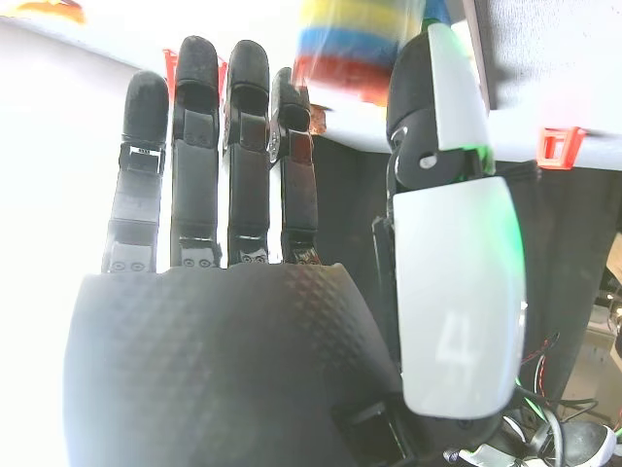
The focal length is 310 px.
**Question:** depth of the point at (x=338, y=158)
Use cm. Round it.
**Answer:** 66 cm

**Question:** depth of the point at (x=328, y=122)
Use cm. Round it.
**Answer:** 47 cm

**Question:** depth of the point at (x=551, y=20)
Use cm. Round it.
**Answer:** 14 cm

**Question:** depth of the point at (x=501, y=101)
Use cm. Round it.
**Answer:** 27 cm

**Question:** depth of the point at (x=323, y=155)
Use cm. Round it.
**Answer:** 63 cm

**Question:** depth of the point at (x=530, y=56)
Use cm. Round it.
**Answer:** 18 cm

